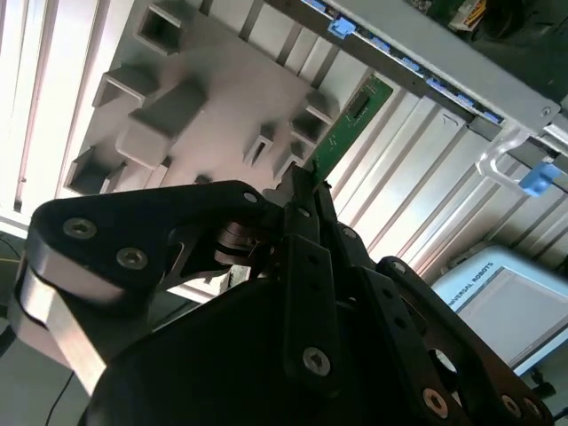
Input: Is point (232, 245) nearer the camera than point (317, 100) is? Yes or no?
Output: yes
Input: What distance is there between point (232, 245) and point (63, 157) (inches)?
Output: about 13.7 in
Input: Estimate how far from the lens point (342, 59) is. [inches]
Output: about 12.9 in
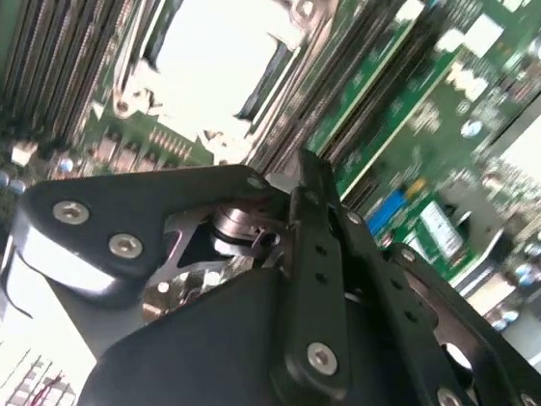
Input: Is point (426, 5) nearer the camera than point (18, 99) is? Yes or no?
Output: yes
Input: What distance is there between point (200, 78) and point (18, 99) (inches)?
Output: about 3.6 in
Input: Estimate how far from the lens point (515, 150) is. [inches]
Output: about 6.9 in
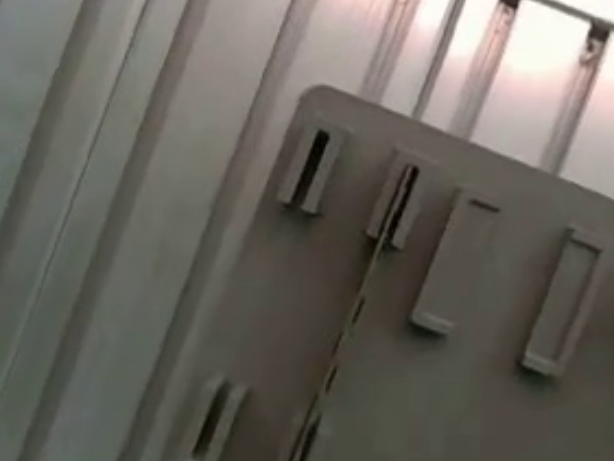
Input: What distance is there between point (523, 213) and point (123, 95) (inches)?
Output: about 6.7 in
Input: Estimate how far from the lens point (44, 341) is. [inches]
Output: about 14.5 in
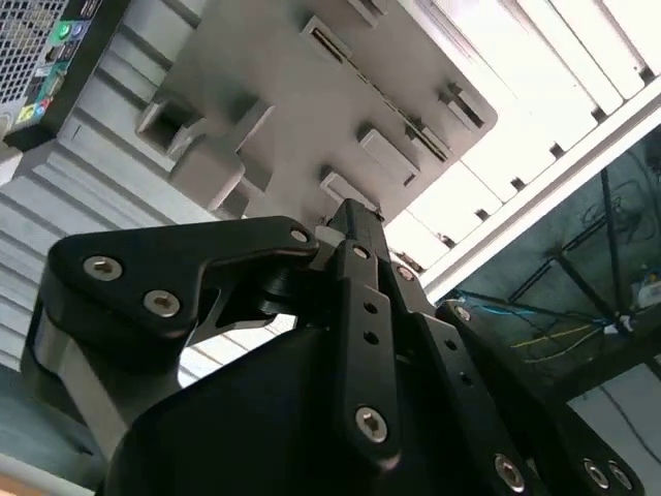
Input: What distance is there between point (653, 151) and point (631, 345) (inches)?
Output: about 23.3 in
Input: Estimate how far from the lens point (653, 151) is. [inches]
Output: about 45.9 in
